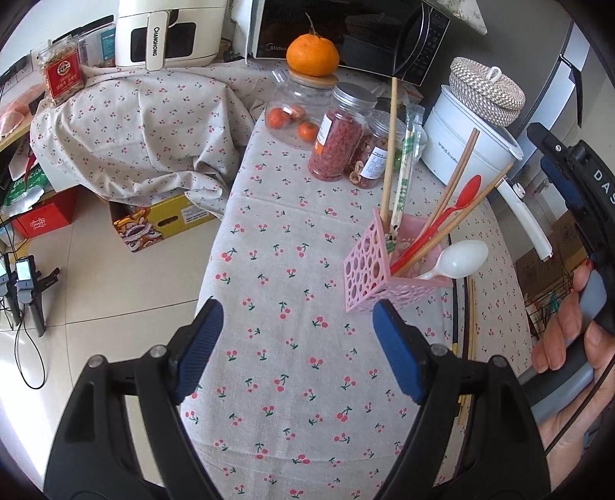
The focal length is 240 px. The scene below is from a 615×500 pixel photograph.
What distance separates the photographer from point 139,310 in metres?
0.474

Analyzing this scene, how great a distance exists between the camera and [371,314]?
259 millimetres

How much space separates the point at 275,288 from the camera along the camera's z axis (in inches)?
10.04

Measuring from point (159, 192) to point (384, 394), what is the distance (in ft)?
1.885

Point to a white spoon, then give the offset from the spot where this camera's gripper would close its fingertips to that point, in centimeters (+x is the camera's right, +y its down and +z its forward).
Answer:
(459, 262), offset (14.6, -1.6, 4.4)

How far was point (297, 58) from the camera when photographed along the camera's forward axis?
0.883ft

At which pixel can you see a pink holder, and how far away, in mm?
(375, 265), 201 mm

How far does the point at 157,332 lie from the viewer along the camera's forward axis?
462 mm

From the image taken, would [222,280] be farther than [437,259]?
Yes

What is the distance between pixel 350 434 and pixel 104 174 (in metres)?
0.616

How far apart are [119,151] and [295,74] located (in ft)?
1.214

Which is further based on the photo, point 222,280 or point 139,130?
point 139,130

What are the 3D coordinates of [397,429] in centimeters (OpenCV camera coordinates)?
(11.2, 21.0, 18.4)

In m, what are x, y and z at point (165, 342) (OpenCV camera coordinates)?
(-0.308, 0.236, 0.456)

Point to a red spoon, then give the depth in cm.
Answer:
[459, 202], 19.1 cm

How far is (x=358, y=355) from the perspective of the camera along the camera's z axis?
0.755 feet

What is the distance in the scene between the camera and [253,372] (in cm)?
20.2

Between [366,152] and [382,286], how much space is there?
0.213 meters

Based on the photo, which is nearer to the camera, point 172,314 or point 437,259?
point 437,259

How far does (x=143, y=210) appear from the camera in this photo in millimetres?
463
